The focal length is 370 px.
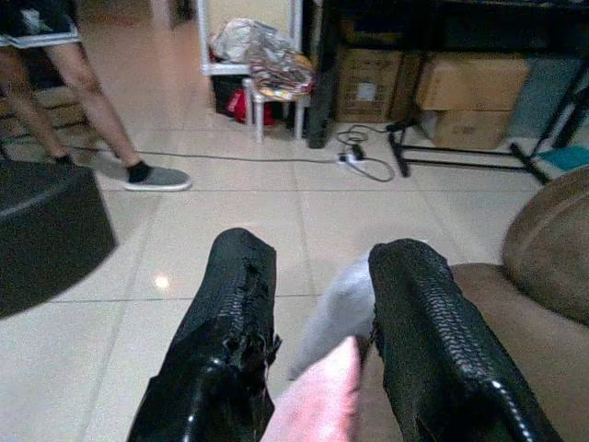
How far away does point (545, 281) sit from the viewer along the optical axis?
0.638 metres

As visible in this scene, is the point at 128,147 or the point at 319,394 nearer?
the point at 319,394

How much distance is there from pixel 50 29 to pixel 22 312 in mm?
859

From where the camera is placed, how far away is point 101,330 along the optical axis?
40.08 inches

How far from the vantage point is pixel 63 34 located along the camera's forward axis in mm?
1176

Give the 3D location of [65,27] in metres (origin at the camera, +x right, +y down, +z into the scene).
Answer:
(-0.725, -0.605, 1.175)

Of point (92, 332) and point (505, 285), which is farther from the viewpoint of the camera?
point (92, 332)

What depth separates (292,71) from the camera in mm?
1585

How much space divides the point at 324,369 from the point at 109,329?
67.8 cm

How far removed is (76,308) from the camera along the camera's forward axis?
106.4cm

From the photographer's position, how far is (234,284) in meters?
0.070

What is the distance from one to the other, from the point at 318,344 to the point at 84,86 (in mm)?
1150

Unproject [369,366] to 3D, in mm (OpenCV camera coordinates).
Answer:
(117, 234, 593)

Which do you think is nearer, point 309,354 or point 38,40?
point 309,354

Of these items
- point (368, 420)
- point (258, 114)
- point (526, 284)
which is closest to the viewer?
point (368, 420)

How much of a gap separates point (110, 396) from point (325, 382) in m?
0.588

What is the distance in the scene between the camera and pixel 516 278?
26.70 inches

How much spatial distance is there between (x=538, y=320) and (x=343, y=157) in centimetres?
111.8

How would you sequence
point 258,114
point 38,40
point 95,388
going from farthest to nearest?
point 258,114 → point 38,40 → point 95,388

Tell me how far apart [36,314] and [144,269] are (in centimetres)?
30.2

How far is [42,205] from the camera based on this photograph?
3.162 ft

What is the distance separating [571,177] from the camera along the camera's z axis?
0.626m

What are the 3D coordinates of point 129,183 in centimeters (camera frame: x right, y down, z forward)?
(-66.5, -14.0, 149.1)
